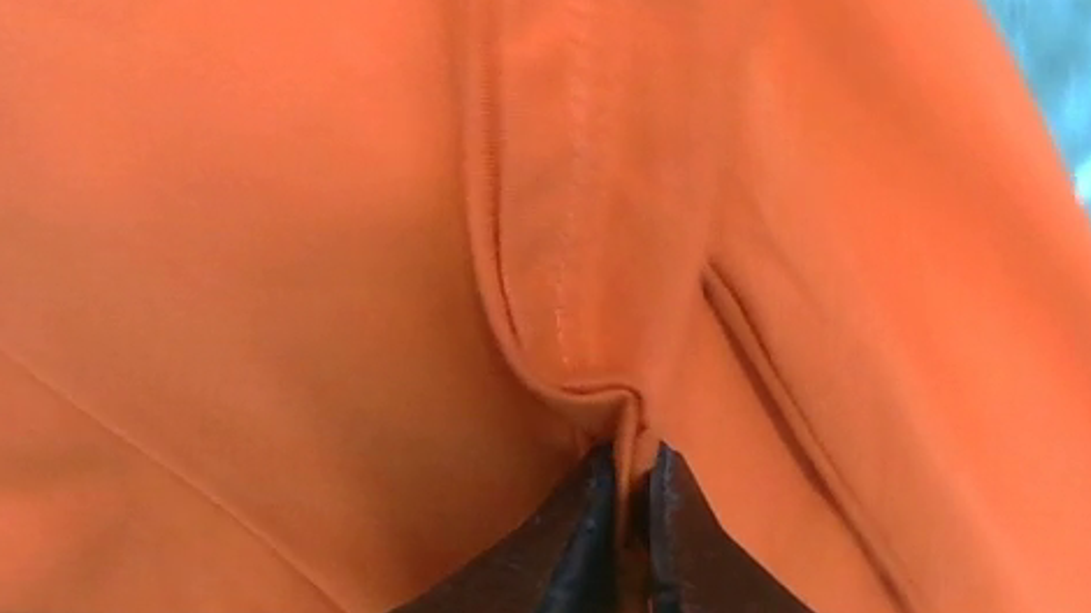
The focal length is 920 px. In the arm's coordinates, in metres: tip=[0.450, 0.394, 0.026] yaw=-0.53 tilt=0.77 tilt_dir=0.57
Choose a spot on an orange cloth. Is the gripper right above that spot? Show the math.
Orange cloth: at (377, 154)
Where the gripper would land: (633, 470)
Error right in the picture: about -0.037 m
Error up in the picture: about 0.051 m
Picture right, in the arm's axes = (cos(yaw), sin(yaw)) = (cos(-0.53), sin(-0.53)) = (0.863, -0.506)
Picture up, in the arm's axes = (-sin(yaw), cos(yaw)) = (0.506, 0.863)
Move = error right * picture right + error up * picture up = -0.037 * (0.863, -0.506) + 0.051 * (0.506, 0.863) = (-0.006, 0.063) m
New position = tip + move = (0.450, 0.394) + (-0.006, 0.063) = (0.444, 0.457) m
Distance to move = sqrt((-0.006)^2 + 0.063^2) = 0.063 m
Lined up (within 0.02 m)? 0.063 >= 0.02, so no
